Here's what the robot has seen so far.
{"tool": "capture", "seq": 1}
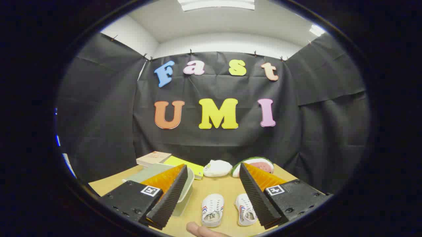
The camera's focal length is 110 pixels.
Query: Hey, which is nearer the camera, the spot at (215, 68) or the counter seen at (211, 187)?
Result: the counter seen at (211, 187)
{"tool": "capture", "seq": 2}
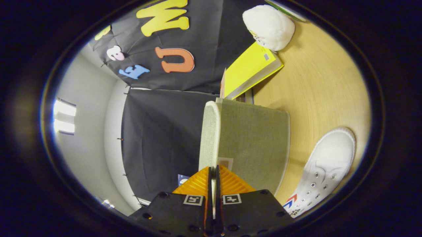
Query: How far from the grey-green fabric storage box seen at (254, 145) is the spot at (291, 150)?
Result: 111 mm
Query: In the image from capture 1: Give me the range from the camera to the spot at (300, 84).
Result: 718 mm
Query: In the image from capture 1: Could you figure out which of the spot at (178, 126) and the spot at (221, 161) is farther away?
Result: the spot at (178, 126)
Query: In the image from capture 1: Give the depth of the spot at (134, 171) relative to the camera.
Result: 487 mm
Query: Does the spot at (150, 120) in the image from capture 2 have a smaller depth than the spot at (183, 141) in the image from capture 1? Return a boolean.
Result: false
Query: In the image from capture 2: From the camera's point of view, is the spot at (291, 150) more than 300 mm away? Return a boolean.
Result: false
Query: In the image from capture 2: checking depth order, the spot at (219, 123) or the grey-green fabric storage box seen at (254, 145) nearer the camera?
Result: the spot at (219, 123)
